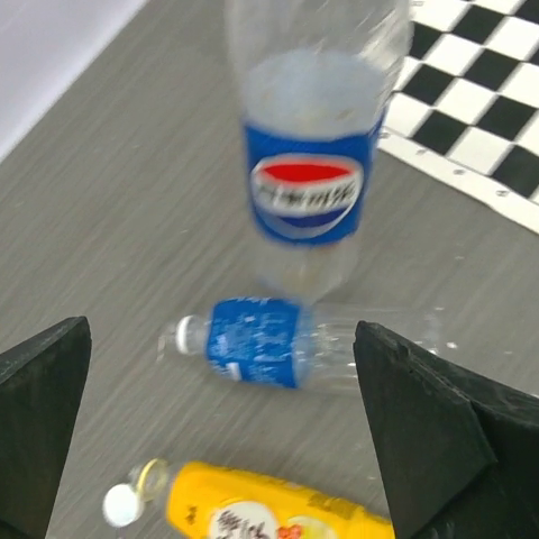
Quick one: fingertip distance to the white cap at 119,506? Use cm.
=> 30.3 centimeters.
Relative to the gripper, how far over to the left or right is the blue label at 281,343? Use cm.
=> Right 4.0 centimeters.
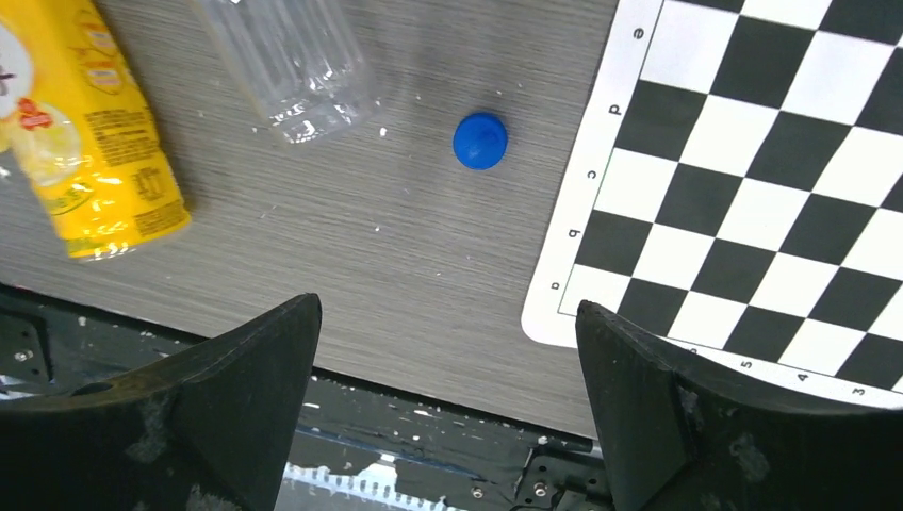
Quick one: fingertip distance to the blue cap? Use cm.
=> 13.0 centimeters.
